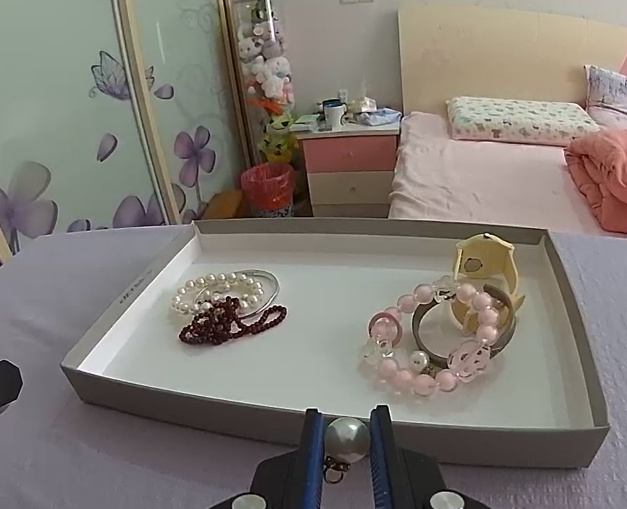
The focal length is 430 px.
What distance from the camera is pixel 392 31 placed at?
1.945 meters

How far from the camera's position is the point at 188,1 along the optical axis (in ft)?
5.644

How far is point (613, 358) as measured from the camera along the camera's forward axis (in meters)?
0.231

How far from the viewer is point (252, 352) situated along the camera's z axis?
287 millimetres

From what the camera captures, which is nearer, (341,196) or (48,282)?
(48,282)

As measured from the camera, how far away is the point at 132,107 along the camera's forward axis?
1.472 meters

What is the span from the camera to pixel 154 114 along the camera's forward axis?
1.578 meters

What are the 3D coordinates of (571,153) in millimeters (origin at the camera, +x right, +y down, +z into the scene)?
(883, -382, 1285)

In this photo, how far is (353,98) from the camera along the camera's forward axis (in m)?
2.158

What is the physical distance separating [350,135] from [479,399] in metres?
1.807

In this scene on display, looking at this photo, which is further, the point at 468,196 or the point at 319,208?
the point at 319,208

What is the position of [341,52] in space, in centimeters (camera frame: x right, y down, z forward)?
(12.6, -105.0, 206.0)

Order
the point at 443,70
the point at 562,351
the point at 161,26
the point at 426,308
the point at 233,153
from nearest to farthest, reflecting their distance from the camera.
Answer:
1. the point at 562,351
2. the point at 426,308
3. the point at 161,26
4. the point at 443,70
5. the point at 233,153

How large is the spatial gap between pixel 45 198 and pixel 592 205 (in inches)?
62.97

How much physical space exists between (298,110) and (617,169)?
1.707m

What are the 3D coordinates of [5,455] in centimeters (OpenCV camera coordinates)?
(-22.5, 13.1, 22.4)

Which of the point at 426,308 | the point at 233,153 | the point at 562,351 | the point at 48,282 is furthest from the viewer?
the point at 233,153

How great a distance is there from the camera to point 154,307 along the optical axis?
0.348 m

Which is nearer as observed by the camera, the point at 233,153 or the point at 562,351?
the point at 562,351

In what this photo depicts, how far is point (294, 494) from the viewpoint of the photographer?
0.242ft

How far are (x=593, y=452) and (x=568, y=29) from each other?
2206mm

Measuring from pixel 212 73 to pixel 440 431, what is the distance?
214.8 cm

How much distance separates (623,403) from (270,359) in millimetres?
231
